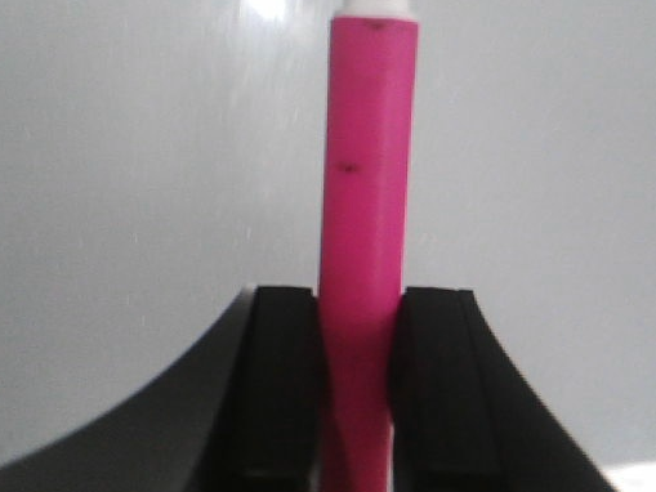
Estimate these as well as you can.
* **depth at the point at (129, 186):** 22.5 centimetres.
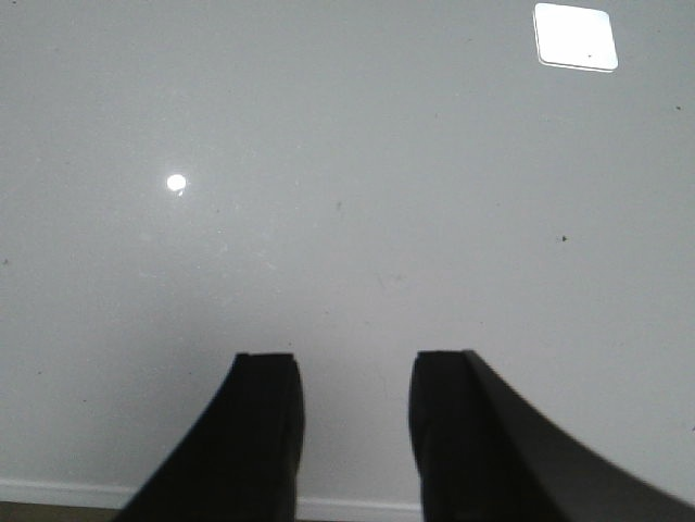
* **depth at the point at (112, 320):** 30.6 centimetres.
